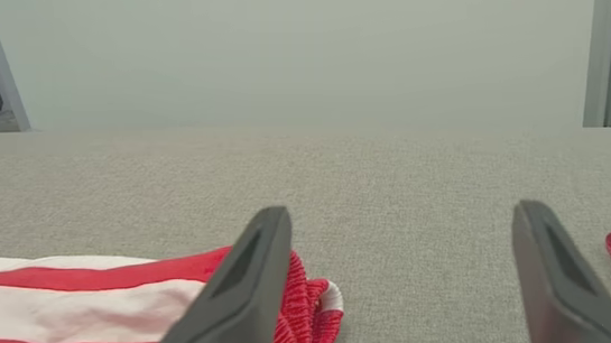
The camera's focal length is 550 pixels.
What's the distance to the spot at x=164, y=34 from the camera position (inches)? 36.3 inches.
The spot at x=92, y=341 — depth (inches)? 11.8 inches.
Range to the spot at x=435, y=195 (inches)? 15.6 inches.
Could you check which is nearer to the camera, the spot at x=75, y=173 or the spot at x=68, y=336? The spot at x=68, y=336.
For the log: distance between the spot at x=435, y=195 and the spot at x=164, y=34 (inches)? 25.9 inches.
